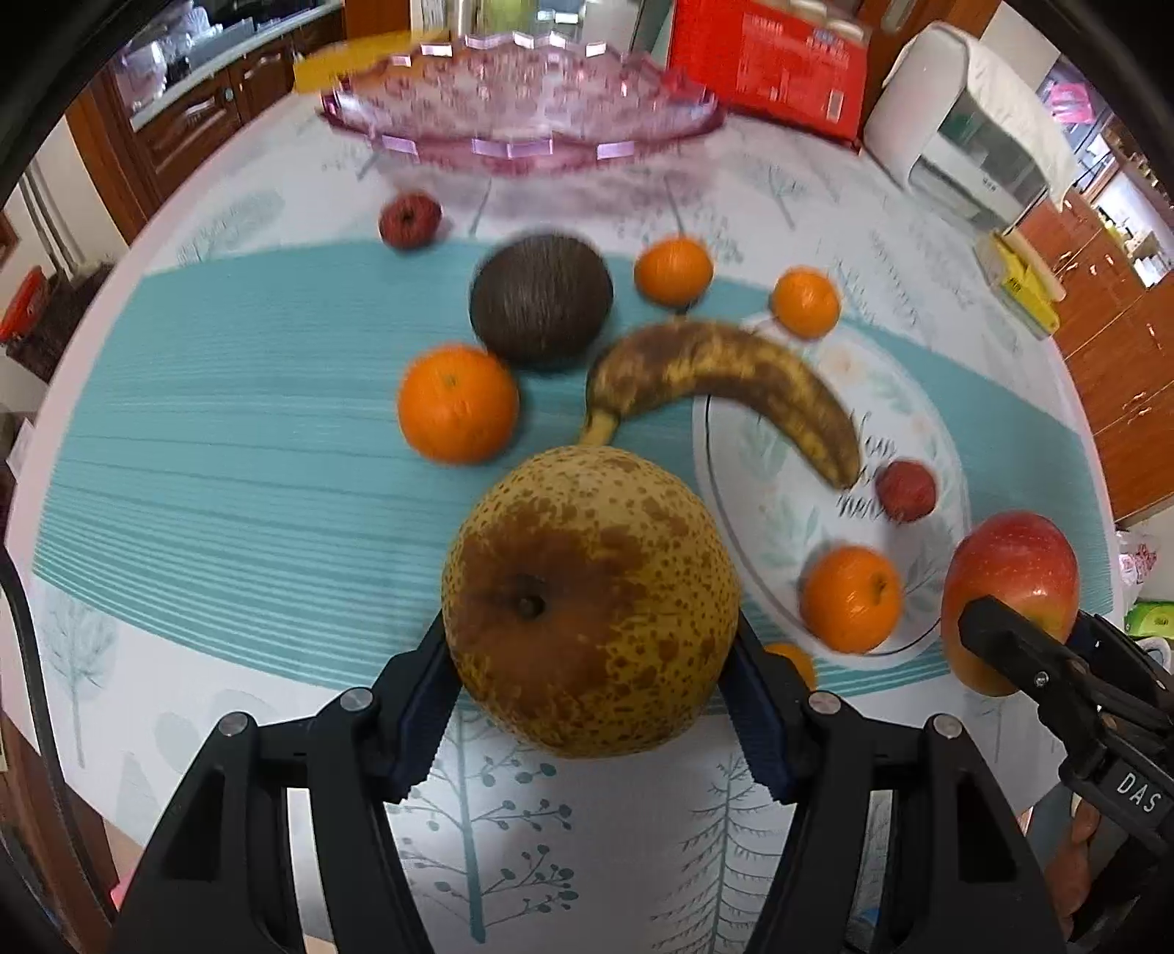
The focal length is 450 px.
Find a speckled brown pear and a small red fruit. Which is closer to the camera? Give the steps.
Speckled brown pear: pixel (588, 588), depth ≈ 7.6 cm
Small red fruit: pixel (409, 220), depth ≈ 19.0 cm
Depths: 7.6 < 19.0
Closer to the camera: speckled brown pear
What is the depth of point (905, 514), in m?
0.18
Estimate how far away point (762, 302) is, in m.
0.23
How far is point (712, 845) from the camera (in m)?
0.14
